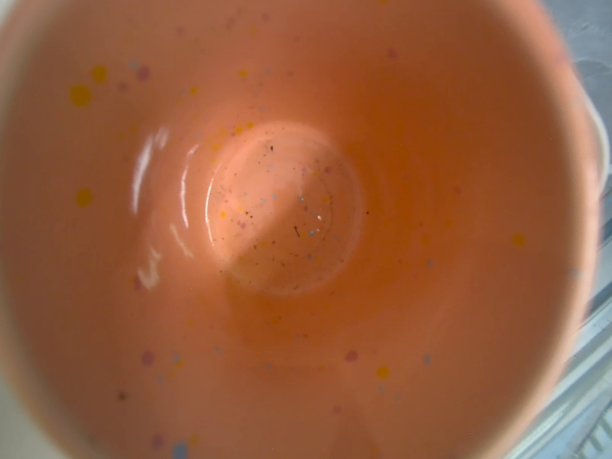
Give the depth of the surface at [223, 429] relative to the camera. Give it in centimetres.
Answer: Roughly 6.0 cm
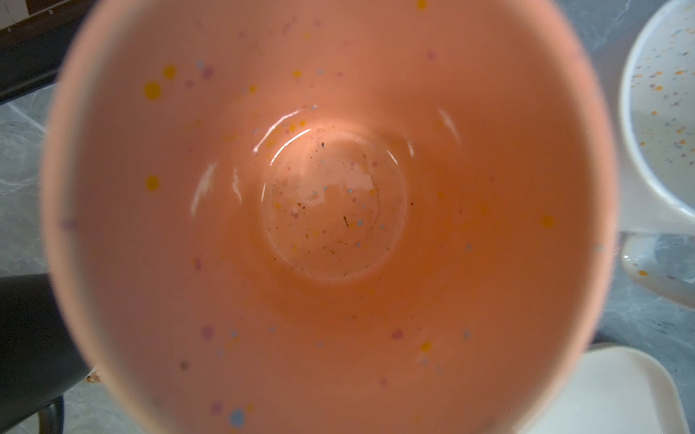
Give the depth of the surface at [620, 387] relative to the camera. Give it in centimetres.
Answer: Roughly 17.2 cm
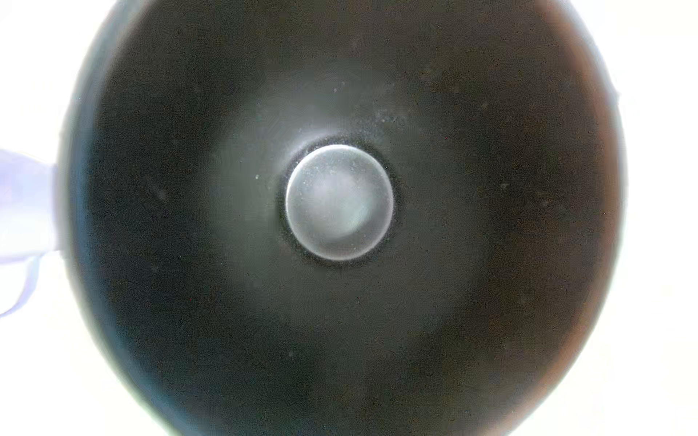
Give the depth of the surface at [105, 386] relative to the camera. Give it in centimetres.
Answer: Roughly 17.7 cm
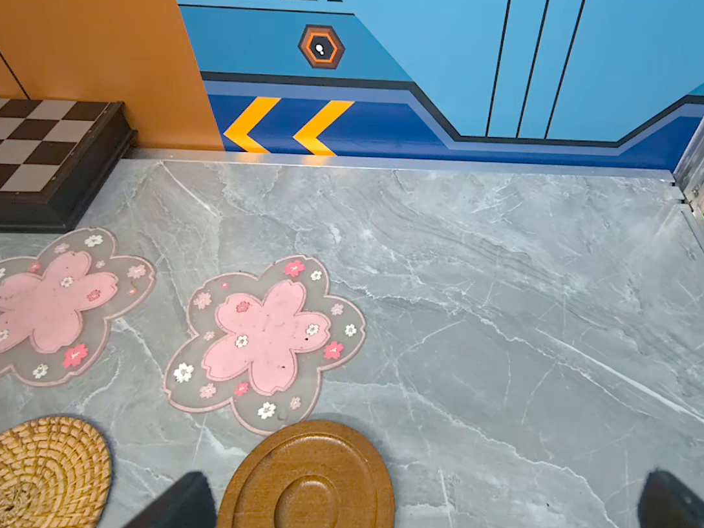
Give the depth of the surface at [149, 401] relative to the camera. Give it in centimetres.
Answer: Roughly 35.9 cm
